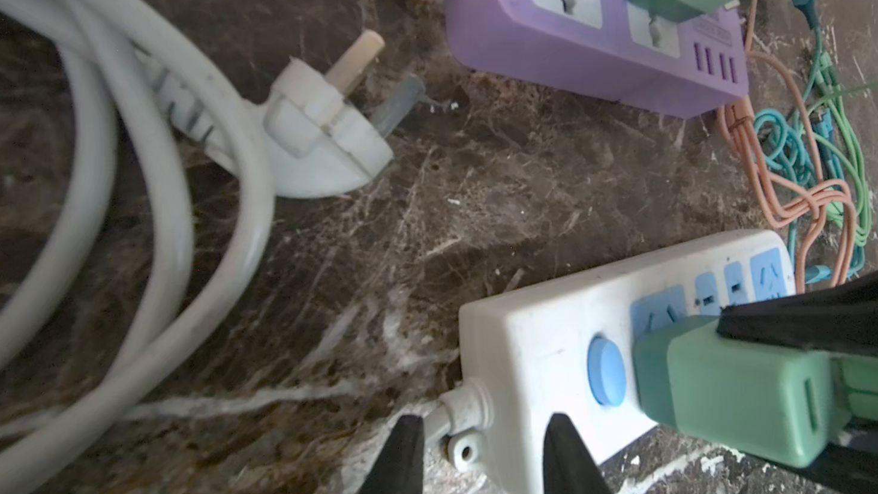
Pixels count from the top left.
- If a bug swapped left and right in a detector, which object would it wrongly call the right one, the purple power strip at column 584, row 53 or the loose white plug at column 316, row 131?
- the loose white plug
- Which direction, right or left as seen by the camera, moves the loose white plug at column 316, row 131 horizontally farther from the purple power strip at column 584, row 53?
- left
